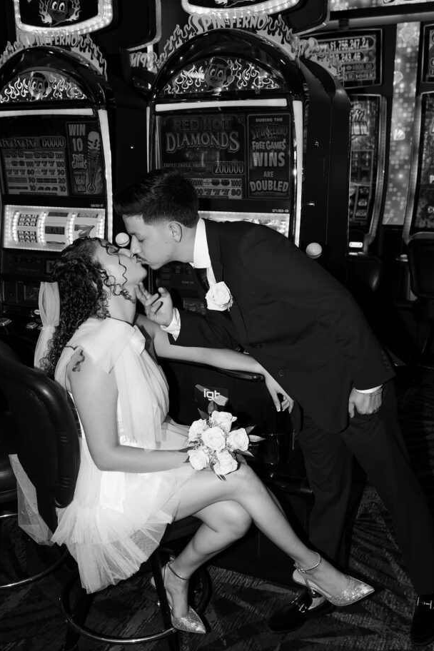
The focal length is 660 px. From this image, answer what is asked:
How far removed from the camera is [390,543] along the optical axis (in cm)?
302

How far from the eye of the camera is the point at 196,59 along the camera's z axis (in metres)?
3.35

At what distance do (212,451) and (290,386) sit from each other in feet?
1.39

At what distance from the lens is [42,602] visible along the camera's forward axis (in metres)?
2.64

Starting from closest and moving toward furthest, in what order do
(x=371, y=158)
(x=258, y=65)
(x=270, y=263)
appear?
1. (x=270, y=263)
2. (x=258, y=65)
3. (x=371, y=158)

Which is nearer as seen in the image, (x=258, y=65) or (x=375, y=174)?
(x=258, y=65)

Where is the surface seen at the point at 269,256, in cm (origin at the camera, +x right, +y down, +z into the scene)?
(17, -22, 213)

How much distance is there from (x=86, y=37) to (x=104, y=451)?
2.69 m

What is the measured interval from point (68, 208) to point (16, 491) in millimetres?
1902

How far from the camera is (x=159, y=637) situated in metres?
2.24

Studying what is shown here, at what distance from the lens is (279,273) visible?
83.9 inches

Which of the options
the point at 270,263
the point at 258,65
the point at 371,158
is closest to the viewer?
the point at 270,263

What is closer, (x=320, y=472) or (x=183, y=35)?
(x=320, y=472)

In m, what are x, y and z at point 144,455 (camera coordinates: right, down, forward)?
(-0.23, 0.42, 2.10)

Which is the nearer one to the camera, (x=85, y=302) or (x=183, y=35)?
(x=85, y=302)

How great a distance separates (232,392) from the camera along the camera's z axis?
2.80 meters

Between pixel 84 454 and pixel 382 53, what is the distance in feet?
17.8

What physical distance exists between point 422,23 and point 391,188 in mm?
1501

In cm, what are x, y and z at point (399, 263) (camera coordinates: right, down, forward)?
(177, -61, 642)

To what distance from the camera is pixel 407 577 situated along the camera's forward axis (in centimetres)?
279

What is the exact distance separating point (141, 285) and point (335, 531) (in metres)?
1.19

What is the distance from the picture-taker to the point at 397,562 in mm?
2876

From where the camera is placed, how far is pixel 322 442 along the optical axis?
2.42 m
